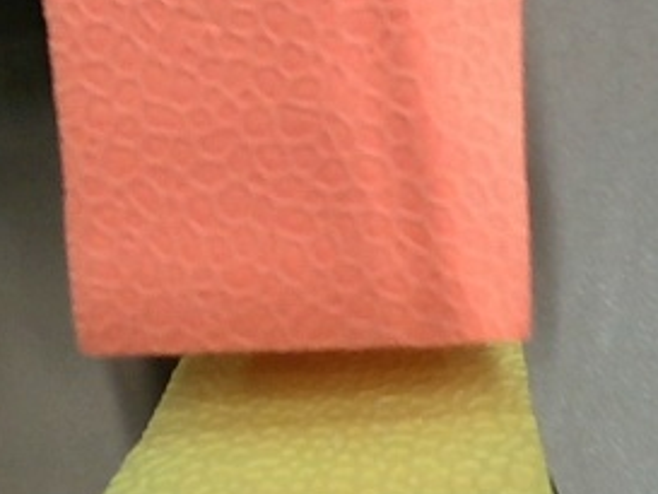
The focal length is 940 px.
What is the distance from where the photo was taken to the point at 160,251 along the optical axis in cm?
12.1

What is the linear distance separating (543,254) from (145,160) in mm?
89

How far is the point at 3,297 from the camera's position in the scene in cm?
19.3

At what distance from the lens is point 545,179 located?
176mm

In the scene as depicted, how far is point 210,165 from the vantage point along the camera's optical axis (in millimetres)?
118

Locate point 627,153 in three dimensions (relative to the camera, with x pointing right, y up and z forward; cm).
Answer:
(5.7, 1.8, 17.3)

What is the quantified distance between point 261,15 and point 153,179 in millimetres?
25

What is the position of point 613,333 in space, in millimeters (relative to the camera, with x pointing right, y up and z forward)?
(56, -17, 182)

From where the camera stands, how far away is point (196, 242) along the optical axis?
0.395ft

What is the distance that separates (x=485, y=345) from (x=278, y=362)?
0.033 meters

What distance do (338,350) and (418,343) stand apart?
34 mm

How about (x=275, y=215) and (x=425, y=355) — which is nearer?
(x=275, y=215)

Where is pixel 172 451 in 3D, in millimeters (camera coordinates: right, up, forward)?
(-21, -27, 130)

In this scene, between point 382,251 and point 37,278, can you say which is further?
point 37,278

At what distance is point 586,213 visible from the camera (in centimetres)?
17.6

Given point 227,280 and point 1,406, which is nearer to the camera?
point 227,280

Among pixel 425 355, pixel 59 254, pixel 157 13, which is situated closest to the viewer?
pixel 157 13

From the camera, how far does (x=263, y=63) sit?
4.48 inches

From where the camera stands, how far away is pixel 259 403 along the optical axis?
0.459 ft

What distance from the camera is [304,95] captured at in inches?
4.49

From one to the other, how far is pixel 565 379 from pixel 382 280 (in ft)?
0.265

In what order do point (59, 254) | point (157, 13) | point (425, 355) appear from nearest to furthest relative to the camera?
point (157, 13) → point (425, 355) → point (59, 254)

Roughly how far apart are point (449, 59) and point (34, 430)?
0.130 m
